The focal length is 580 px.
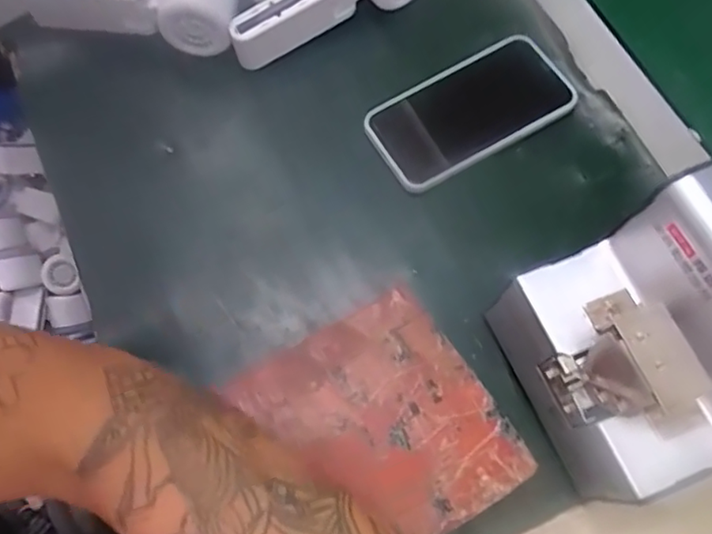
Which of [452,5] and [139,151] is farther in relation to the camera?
[452,5]

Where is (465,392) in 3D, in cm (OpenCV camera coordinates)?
(6.2, 7.2, 34.0)

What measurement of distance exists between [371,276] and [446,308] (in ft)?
0.178

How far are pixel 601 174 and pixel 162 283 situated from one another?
325mm

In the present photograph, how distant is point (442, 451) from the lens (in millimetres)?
327

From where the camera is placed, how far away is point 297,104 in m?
0.447

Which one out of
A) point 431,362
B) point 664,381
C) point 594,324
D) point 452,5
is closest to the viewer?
point 664,381

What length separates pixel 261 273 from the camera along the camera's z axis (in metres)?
0.411

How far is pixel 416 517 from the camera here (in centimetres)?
31.2

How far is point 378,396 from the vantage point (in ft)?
1.105

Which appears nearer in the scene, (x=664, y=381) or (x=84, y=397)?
(x=84, y=397)

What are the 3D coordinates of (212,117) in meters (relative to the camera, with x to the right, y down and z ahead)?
(-0.110, -0.114, 0.441)

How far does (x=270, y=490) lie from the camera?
0.240 meters

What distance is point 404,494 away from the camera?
316mm

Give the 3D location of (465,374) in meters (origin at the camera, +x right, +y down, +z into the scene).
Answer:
(0.062, 0.062, 0.344)

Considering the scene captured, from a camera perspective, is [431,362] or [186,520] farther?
[431,362]

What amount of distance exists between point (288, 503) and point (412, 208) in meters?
0.236

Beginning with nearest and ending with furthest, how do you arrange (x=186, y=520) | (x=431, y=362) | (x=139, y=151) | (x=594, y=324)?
(x=186, y=520) < (x=594, y=324) < (x=431, y=362) < (x=139, y=151)

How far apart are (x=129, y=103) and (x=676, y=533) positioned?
467 millimetres

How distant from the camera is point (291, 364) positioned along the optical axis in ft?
1.127

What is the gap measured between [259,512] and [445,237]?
24.1 cm

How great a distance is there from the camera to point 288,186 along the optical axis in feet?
1.423

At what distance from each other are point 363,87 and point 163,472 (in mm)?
314
